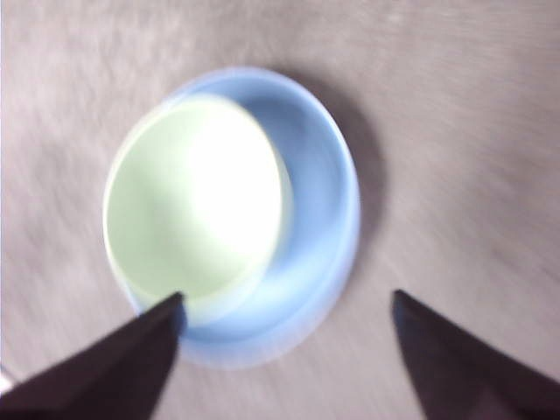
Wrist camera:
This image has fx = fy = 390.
**Question:** For the green bowl located at [197, 203] to end up at the blue plate located at [302, 284], does it shift right or left?
**Answer:** Right.

**Question:** With respect to the blue plate located at [302, 284], does the green bowl located at [197, 203] appear down or up in the frame?
**Answer:** Up.

**Question:** If the camera-carrying gripper advances 20 inches, do the fingertips travel past the point even with the green bowl located at [197, 203]?
**Answer:** Yep.

